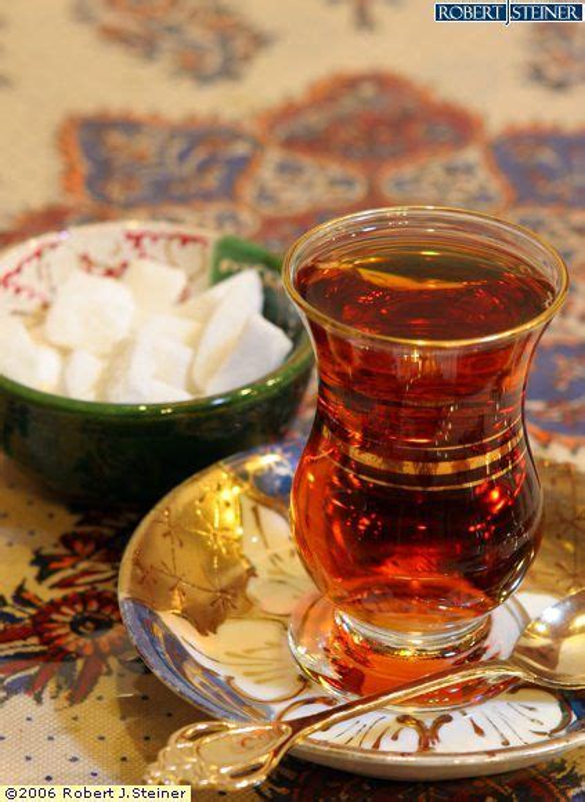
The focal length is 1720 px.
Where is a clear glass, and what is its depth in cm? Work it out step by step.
Position in the image: (414, 448)
Edges: (351, 689), (443, 212)
Size in pixels = √((443 - 351)² + (689 - 212)²) = 486 px
Real size ≈ 9.4 cm
Distance = focal length · real size / size in pixels = 1720 · 9.4 / 486 = 33.3 cm
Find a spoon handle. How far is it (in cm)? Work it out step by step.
Position in the image: (274, 739)
Edges: (144, 777), (528, 672)
Size in pixels = √((528 - 144)² + (777 - 672)²) = 398 px
Real size ≈ 7.1 cm
Distance = focal length · real size / size in pixels = 1720 · 7.1 / 398 = 30.7 cm
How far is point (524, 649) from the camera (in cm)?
34.5
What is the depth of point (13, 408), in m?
0.394
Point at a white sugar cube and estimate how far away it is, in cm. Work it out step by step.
Position in the image: (226, 324)
Edges: (194, 385), (255, 271)
Size in pixels = √((255 - 194)² + (385 - 271)²) = 129 px
Real size ≈ 3.2 cm
Distance = focal length · real size / size in pixels = 1720 · 3.2 / 129 = 42.7 cm
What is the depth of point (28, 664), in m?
0.361
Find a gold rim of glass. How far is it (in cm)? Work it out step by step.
Position in the image: (410, 340)
Edges: (282, 271), (567, 285)
Size in pixels = √((567 - 282)² + (285 - 271)²) = 285 px
Real size ≈ 5.4 cm
Distance = focal length · real size / size in pixels = 1720 · 5.4 / 285 = 32.6 cm
